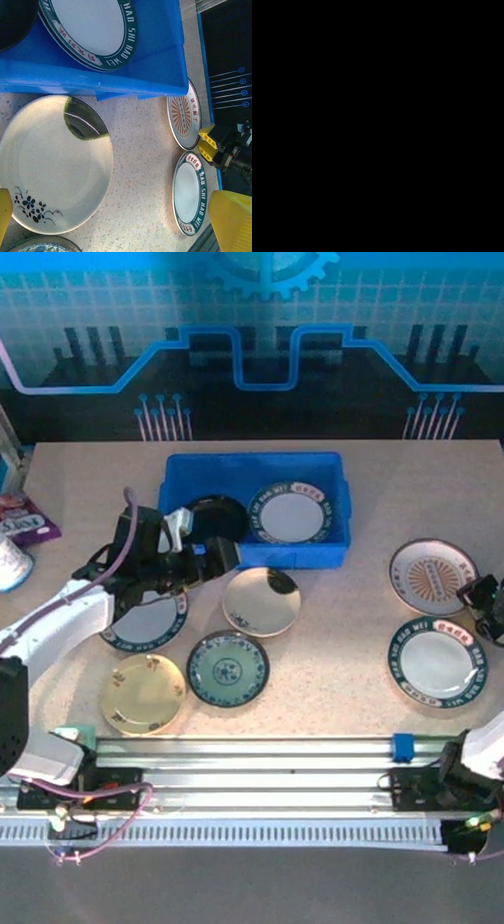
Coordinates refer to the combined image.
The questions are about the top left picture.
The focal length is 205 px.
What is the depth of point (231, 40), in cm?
65.0
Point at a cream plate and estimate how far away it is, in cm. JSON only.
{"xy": [49, 163], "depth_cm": 23.3}
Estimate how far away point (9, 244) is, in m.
0.194
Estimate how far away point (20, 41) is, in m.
0.191
